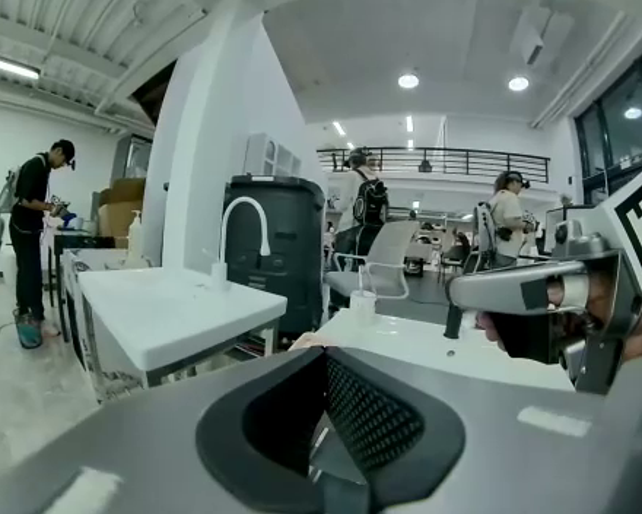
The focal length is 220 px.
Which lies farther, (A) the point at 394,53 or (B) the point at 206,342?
(A) the point at 394,53

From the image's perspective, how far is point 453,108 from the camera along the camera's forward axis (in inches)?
190.90

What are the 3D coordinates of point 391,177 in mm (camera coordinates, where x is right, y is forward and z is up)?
(2048, 5946, 2290)

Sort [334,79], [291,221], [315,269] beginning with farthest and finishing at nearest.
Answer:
[334,79]
[315,269]
[291,221]

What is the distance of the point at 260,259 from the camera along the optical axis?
1.19 metres

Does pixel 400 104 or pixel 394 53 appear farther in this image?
pixel 400 104

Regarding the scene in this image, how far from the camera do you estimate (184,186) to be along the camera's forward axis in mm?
964

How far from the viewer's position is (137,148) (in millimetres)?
1902

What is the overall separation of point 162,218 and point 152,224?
108mm

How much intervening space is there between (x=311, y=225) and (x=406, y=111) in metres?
6.30

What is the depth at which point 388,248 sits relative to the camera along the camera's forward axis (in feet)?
5.17

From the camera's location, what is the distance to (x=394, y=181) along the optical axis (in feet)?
19.51

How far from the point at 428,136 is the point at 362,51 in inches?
119.53

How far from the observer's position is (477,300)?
0.479 feet

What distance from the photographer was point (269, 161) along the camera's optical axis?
2.50 metres

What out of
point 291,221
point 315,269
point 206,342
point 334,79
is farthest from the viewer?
point 334,79

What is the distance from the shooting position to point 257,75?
88.39 inches

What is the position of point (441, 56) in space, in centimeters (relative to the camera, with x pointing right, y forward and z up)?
(289.5, 367.7, 477.3)

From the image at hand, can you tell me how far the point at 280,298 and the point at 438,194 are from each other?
20.428 feet

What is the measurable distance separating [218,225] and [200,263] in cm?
23.3

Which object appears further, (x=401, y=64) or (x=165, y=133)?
(x=401, y=64)

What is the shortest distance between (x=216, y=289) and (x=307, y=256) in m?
0.58

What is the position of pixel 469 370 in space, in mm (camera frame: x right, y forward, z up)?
(360, 450, -281)
